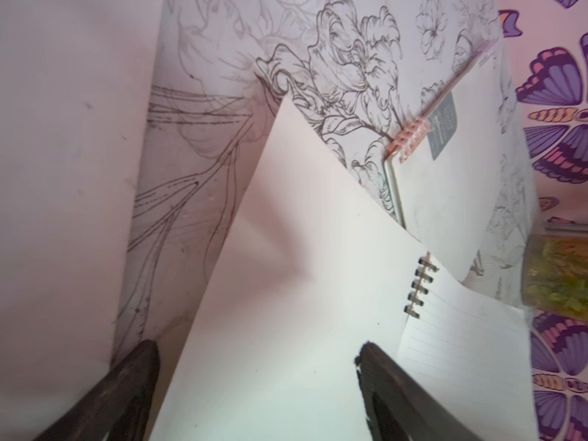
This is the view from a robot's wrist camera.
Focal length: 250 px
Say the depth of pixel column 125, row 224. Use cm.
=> 7.8 cm
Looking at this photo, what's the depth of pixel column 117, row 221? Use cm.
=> 7.7 cm
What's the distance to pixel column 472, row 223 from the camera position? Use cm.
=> 31.0 cm
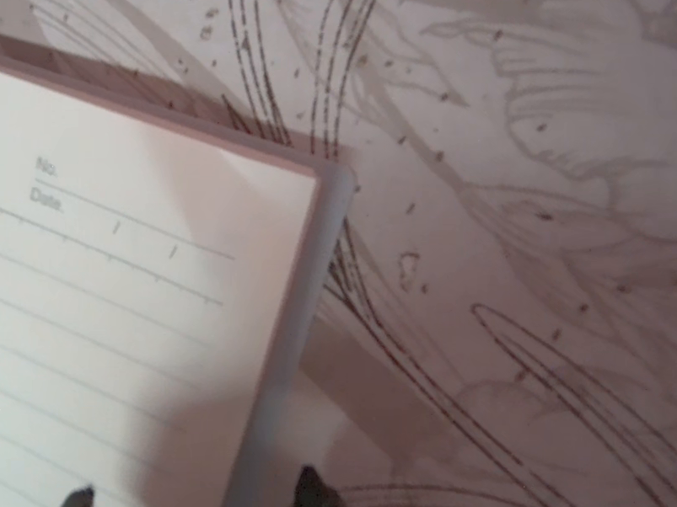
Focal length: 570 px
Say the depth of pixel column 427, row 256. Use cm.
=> 10.8 cm
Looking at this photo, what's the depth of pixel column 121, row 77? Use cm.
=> 10.5 cm
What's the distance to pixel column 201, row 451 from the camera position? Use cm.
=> 10.6 cm
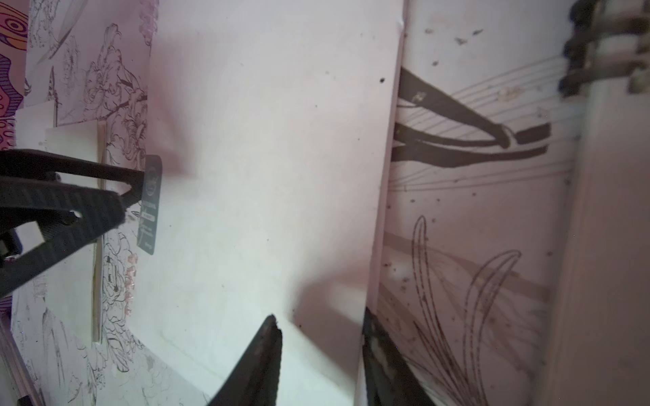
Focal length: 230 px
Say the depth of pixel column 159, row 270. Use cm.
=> 16.8 cm
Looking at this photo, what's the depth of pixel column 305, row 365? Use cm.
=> 11.2 cm
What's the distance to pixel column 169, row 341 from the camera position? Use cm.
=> 16.7 cm
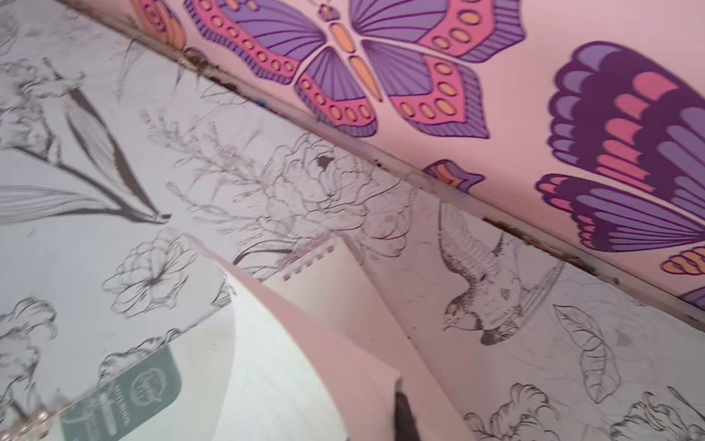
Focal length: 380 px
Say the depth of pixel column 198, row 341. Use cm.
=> 26.8 cm
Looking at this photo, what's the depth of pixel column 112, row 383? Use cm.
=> 25.7 cm
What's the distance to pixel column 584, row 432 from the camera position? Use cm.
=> 25.1 cm
